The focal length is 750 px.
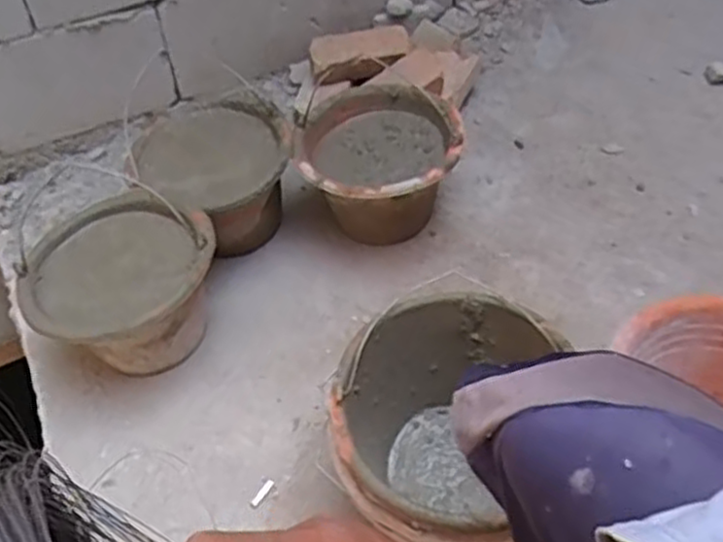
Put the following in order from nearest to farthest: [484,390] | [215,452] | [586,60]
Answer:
1. [484,390]
2. [215,452]
3. [586,60]

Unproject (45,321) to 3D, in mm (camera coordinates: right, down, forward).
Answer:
(-390, 63, 922)

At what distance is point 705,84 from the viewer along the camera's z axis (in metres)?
1.394

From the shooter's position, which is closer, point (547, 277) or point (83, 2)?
point (547, 277)

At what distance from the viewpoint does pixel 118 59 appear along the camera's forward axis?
1.302 meters

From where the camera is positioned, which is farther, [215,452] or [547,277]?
[547,277]

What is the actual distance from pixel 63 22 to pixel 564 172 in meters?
0.865

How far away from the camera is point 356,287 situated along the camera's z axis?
1129 mm

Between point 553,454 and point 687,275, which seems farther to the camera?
point 687,275

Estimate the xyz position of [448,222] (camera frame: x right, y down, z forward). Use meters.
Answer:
(0.139, -0.077, 1.193)

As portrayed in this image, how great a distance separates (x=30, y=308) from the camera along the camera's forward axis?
36.61 inches

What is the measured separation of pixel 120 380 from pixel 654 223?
0.827 meters

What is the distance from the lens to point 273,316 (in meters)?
1.093

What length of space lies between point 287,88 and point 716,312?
0.924m

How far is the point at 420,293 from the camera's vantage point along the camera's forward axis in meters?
0.794

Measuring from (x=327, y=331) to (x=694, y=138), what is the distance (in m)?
0.737

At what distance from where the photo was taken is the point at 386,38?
4.549 feet

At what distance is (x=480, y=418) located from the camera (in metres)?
0.451

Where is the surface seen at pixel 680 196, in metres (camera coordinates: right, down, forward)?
(0.513, -0.120, 1.202)

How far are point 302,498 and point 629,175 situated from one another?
0.760 meters

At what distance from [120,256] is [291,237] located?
0.288 metres

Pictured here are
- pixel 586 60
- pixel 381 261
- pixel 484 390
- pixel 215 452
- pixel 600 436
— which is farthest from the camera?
pixel 586 60

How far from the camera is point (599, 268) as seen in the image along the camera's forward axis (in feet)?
3.607
